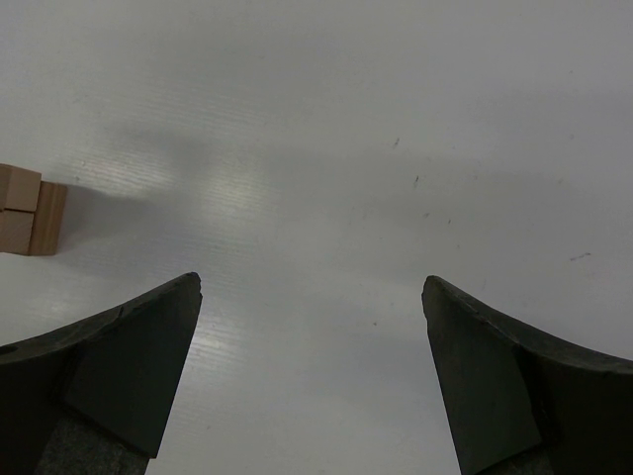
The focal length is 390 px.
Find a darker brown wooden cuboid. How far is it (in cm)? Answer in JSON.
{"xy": [32, 202], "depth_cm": 28.9}
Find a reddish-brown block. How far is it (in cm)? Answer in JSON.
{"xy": [18, 182], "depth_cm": 27.3}
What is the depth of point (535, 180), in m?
0.32
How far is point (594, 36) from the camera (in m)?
0.33
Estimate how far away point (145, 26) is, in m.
0.33
